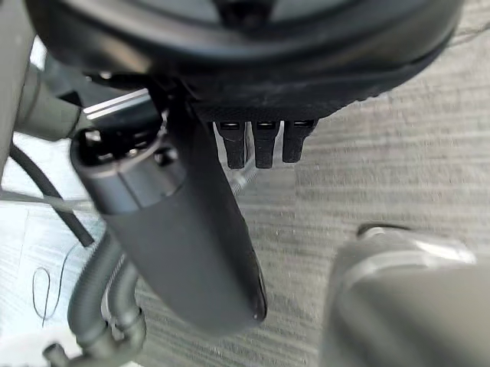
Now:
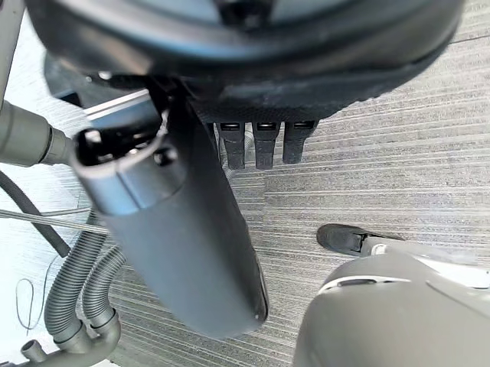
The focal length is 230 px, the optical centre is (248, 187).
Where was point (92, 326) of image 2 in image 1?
[117, 326]
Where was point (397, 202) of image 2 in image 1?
[454, 201]
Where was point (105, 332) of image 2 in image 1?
[130, 333]
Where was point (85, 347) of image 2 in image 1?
[110, 351]
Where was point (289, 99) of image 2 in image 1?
on the gripper
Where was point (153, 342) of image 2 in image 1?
[172, 339]
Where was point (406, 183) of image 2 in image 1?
[465, 179]
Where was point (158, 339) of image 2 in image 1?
[177, 337]
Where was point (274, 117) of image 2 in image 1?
on the gripper
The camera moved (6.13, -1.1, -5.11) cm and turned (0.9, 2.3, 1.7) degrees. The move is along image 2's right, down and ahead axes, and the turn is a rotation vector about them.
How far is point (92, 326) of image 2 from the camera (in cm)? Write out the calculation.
In image 1: (117, 326)
Lens distortion: small
Without the rotation = (117, 326) rotated by (-0.9, -2.3, -1.7) degrees = (108, 339)
Parallax in x = 108 - 92 = 16 px
Pixels from centre = 108 - 248 = -140 px
Depth = (focal length * move right - pixels from centre * move ahead) / parallax = (230 * 6.13 - (-140) * (-5.11)) / 16 = (1409.9 - 715.4) / 16 = 694.5 / 16 = 43.4 cm
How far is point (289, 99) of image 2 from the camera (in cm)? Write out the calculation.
In image 1: it moves with the camera, so can't triangulate
Depth by eye: about 6.1 cm
